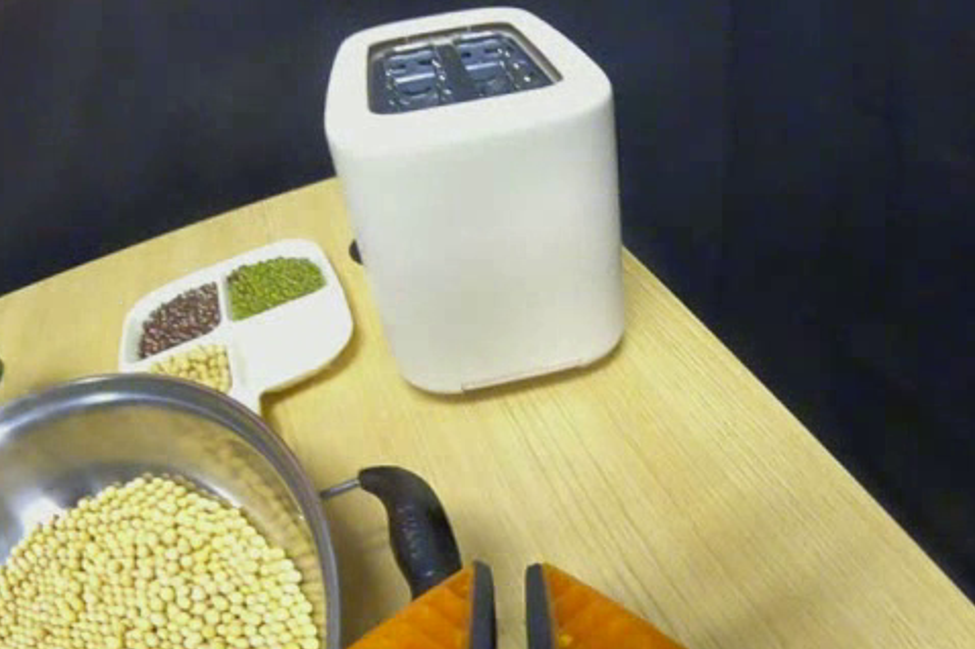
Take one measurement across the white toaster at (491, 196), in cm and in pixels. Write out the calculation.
Real size ≈ 10.8 cm
Edge pixels: (352, 223), (618, 172)
Size in the image = √((618 − 352)² + (223 − 172)²) = 271 px
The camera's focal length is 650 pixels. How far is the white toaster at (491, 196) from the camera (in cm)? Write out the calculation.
Distance from the camera = focal length × real size / size in the image = 650 × 10.8 / 271 = 25.9 cm
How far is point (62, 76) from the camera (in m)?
0.480
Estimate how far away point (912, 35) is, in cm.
45.2
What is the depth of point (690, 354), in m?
0.315
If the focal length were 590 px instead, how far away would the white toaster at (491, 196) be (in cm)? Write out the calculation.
Distance from the camera = focal length × real size / size in the image = 590 × 10.8 / 271 = 23.5 cm
